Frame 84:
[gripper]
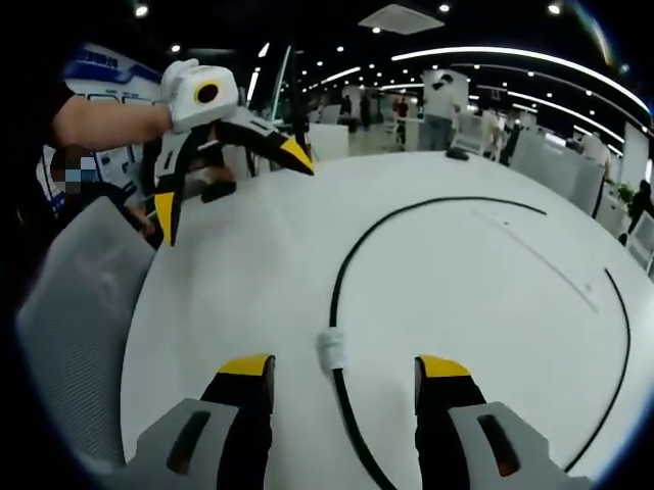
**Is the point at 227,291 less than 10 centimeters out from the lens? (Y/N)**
N

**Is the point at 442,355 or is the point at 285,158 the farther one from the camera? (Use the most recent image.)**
point at 285,158

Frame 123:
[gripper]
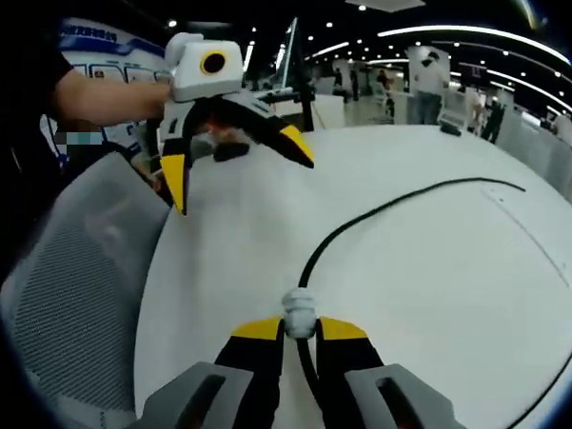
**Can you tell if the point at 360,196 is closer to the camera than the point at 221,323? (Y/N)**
N

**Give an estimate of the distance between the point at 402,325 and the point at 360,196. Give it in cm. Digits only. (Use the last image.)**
19.4

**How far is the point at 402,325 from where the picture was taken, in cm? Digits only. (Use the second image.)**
12.6

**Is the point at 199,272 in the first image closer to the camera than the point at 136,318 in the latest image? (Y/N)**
N

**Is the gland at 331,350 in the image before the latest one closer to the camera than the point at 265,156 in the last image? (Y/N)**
Y

